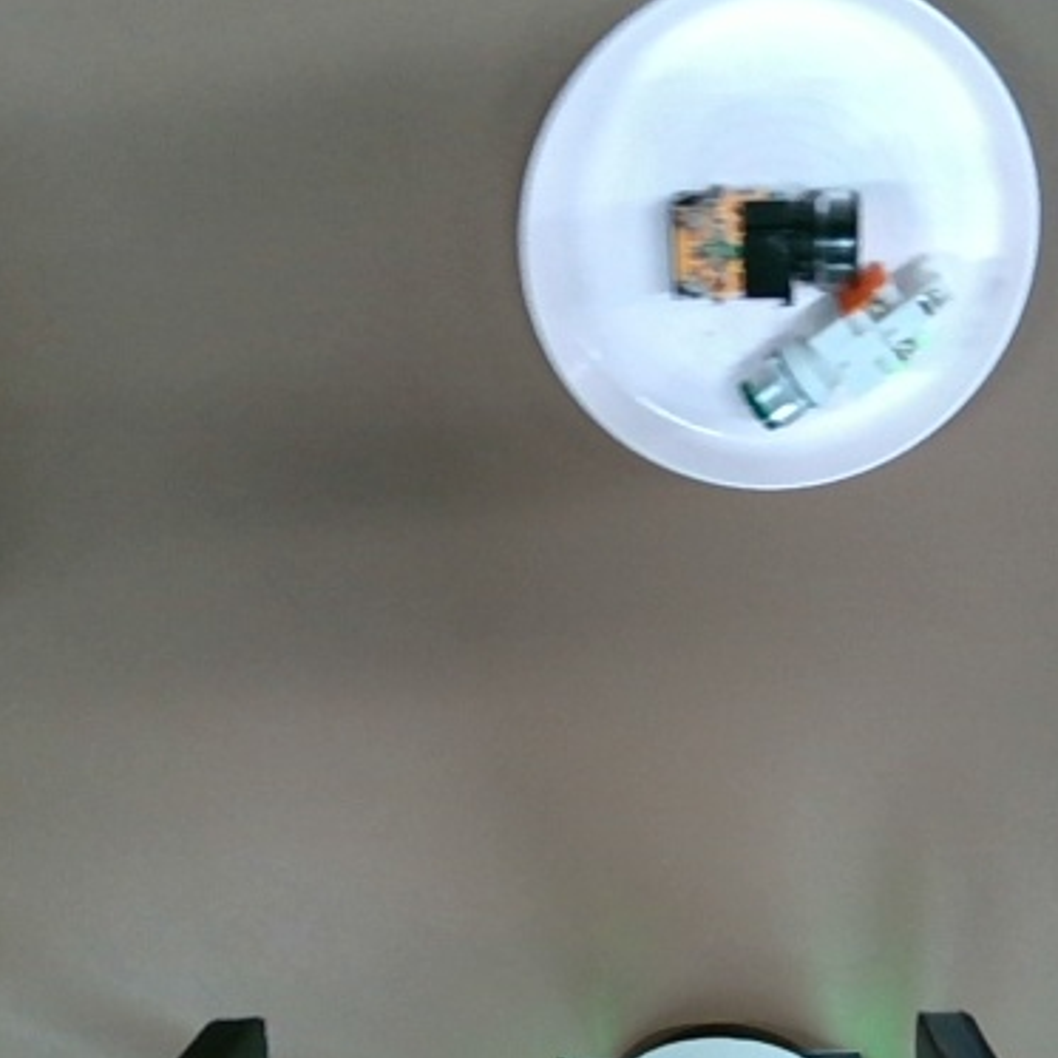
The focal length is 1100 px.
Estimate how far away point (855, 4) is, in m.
0.359
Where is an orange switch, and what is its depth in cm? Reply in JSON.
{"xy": [764, 245], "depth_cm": 38.7}
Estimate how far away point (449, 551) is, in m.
0.487
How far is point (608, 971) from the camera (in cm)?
63.6
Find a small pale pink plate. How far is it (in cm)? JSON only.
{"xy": [619, 347], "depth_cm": 42.7}
